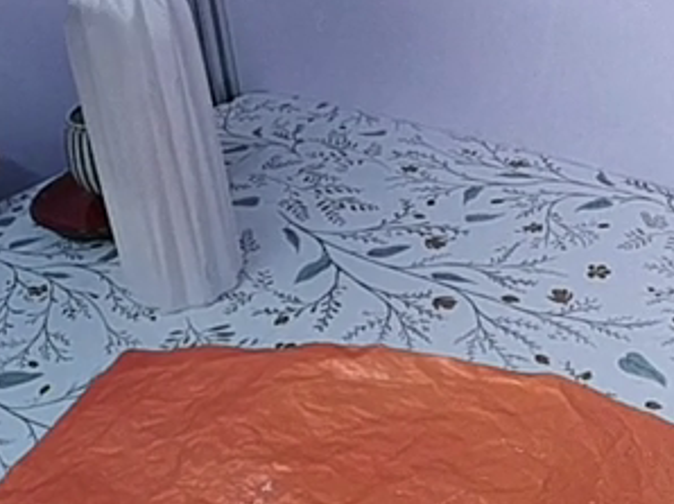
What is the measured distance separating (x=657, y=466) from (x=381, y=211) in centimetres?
31.2

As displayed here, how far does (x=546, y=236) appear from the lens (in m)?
0.534

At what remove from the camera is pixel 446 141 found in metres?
0.695

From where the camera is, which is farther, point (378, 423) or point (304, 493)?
point (378, 423)

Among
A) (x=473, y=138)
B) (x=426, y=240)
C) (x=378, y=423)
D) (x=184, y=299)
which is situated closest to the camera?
(x=378, y=423)

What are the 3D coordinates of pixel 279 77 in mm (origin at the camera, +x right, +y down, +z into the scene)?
(-62, -196, 855)

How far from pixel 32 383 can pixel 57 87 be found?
1.427ft

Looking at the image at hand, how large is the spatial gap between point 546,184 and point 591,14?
5.44 inches

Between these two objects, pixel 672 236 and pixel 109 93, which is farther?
pixel 672 236

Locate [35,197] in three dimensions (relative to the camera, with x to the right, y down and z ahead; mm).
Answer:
(-264, -49, 641)

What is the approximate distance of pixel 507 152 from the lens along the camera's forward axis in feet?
2.172

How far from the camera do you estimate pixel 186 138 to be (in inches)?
17.49

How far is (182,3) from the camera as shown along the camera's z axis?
0.430 metres

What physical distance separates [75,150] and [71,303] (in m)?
0.155

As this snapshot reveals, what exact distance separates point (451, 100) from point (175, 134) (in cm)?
33.4

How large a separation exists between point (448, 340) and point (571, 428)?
11.9cm

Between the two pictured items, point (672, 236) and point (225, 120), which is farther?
point (225, 120)

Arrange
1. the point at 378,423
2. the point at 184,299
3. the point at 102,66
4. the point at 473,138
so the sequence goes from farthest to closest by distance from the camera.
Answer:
the point at 473,138
the point at 184,299
the point at 102,66
the point at 378,423

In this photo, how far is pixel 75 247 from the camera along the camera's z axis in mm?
590

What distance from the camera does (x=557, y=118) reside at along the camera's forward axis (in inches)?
24.69

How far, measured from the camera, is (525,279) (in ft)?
1.612

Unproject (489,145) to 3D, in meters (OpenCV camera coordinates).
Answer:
(0.137, -0.094, 0.677)

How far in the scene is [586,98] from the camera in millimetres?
599
